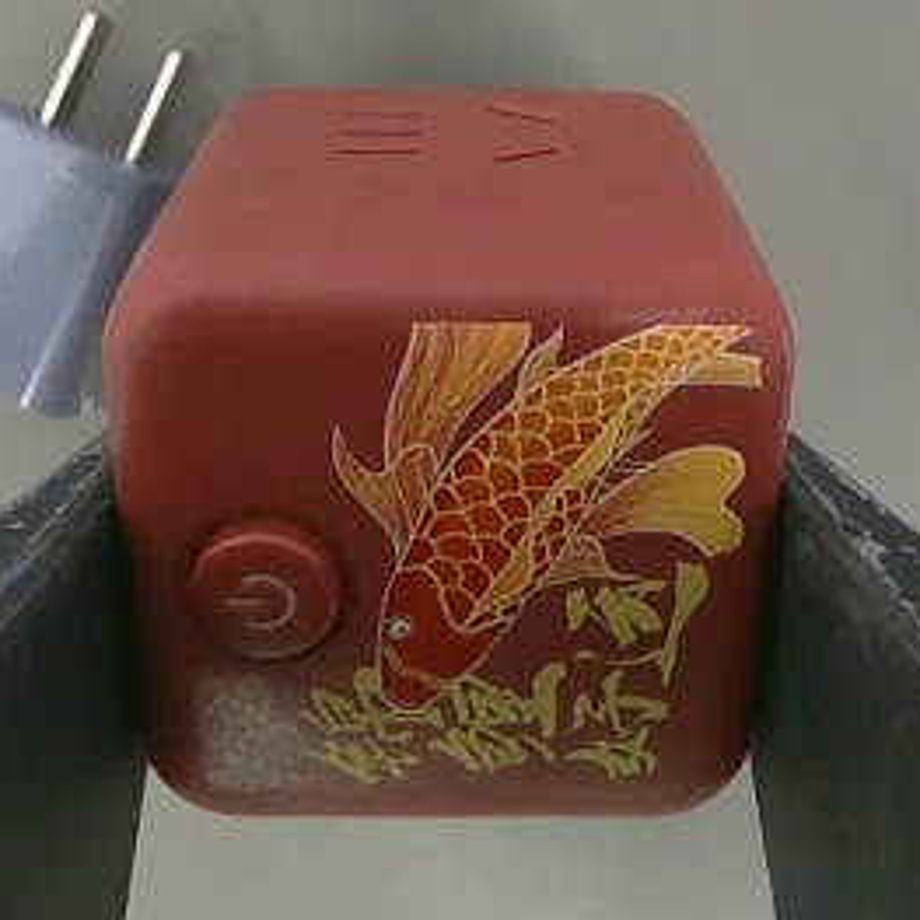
Find the true width of the orange adapter at 449,355. I need it in mm. Answer: roughly 54 mm
Width of the button at 264,575 please. I need it in mm. Answer: roughly 12 mm
How far is the orange adapter at 449,355 to the plug at 29,225 in mm? Answer: roughly 81 mm
